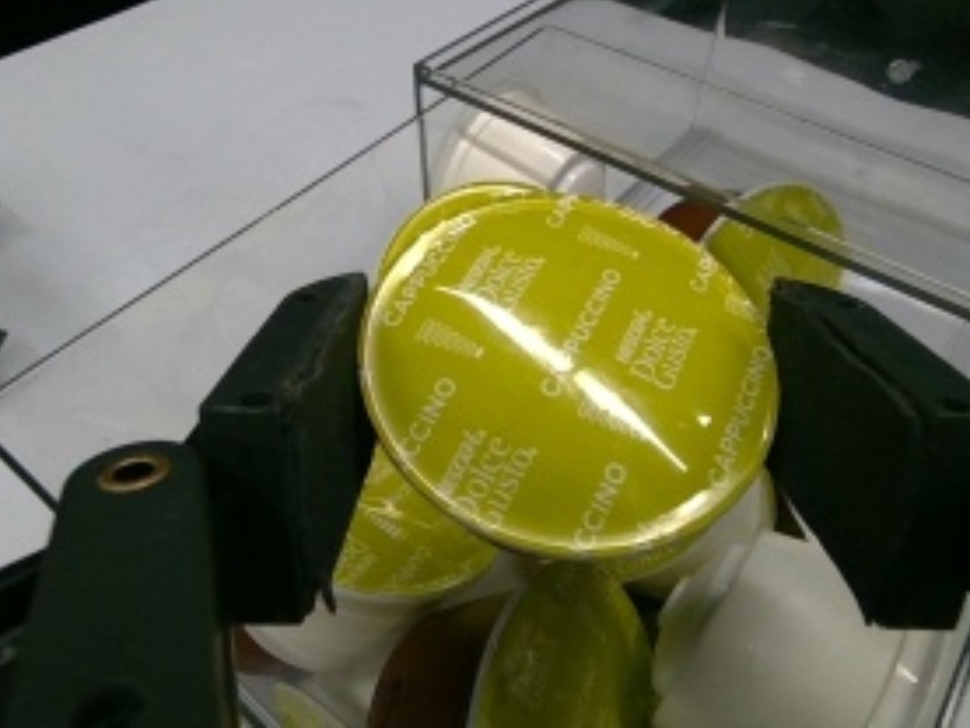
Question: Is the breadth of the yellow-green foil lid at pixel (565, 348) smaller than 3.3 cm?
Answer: nope

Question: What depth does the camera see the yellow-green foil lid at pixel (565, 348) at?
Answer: It's 3.4 in away.

